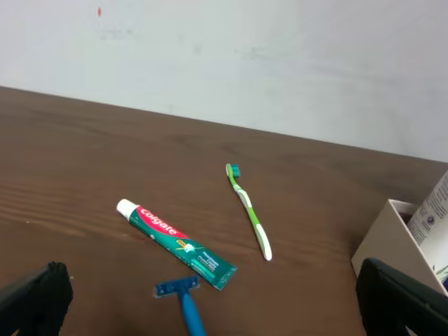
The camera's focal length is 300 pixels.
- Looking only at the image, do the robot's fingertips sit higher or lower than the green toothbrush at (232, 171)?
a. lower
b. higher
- a. lower
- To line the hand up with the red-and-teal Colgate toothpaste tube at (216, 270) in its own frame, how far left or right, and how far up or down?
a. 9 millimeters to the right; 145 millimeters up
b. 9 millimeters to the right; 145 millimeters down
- b. 9 millimeters to the right; 145 millimeters down
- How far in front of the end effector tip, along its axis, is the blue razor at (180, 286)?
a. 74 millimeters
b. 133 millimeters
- b. 133 millimeters
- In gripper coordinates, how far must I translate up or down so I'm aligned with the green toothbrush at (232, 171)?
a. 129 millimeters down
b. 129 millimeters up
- a. 129 millimeters down
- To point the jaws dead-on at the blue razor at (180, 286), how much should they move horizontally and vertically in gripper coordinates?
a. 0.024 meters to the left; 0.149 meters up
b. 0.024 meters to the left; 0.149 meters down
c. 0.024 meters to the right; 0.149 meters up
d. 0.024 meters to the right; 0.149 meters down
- b. 0.024 meters to the left; 0.149 meters down
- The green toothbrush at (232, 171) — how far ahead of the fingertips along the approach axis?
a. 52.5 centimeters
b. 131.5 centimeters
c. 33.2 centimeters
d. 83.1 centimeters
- c. 33.2 centimeters
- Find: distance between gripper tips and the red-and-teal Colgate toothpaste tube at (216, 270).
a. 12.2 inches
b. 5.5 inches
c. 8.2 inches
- c. 8.2 inches
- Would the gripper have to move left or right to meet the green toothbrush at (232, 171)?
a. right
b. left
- a. right
